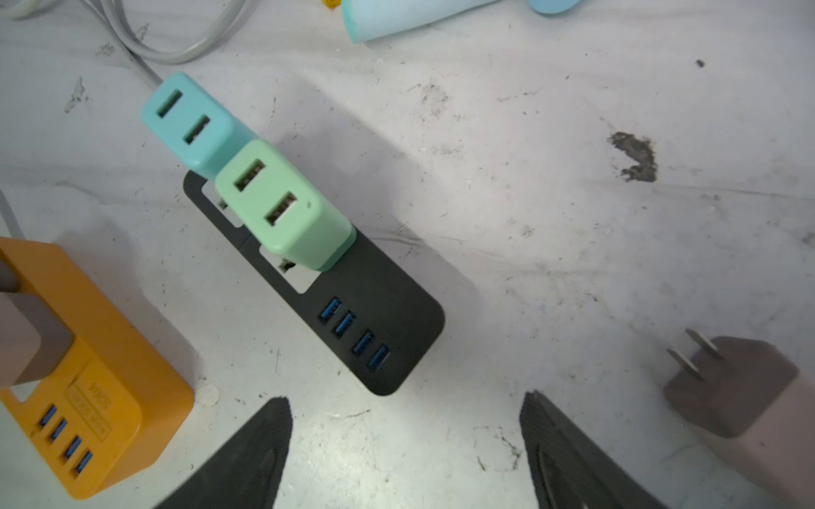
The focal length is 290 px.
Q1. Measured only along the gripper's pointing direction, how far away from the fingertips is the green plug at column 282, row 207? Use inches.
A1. 1.4

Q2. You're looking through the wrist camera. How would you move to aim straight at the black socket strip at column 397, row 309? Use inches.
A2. 0.0 to the left and 0.1 up

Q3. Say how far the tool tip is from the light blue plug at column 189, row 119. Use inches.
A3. 5.1

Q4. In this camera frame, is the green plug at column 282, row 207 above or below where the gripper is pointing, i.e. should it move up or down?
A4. up

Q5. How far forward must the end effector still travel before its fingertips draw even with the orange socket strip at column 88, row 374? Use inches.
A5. 1.7

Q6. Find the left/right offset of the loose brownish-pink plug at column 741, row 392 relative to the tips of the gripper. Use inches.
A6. 5.5 to the right

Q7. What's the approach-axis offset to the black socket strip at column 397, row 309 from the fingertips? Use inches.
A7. 1.8

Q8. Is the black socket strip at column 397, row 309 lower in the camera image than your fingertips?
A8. no

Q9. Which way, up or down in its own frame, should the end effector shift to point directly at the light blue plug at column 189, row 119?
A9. up

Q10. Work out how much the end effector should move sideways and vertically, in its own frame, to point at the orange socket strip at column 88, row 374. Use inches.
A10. 6.3 to the left and 1.3 down

